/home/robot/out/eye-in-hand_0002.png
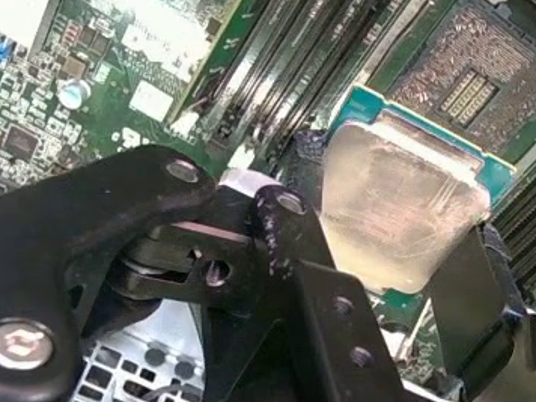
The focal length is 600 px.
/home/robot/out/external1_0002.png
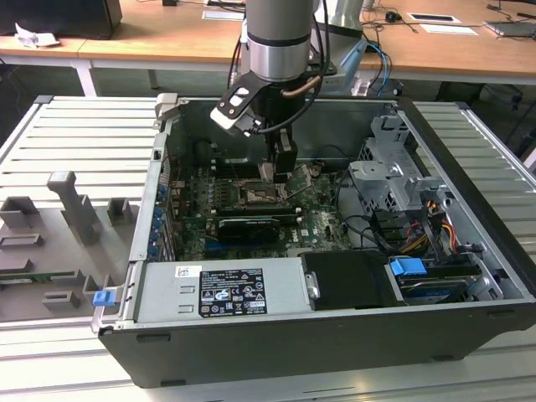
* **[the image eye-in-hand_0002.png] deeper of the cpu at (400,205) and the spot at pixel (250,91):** the spot at pixel (250,91)
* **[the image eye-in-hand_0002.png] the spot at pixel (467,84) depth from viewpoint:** 8.2 inches
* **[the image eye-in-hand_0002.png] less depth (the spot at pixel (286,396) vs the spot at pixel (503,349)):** the spot at pixel (286,396)
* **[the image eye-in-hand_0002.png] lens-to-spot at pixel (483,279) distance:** 5.2 inches
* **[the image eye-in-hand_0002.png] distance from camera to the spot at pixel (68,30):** 8.8 inches
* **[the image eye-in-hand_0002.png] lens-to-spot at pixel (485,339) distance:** 4.7 inches
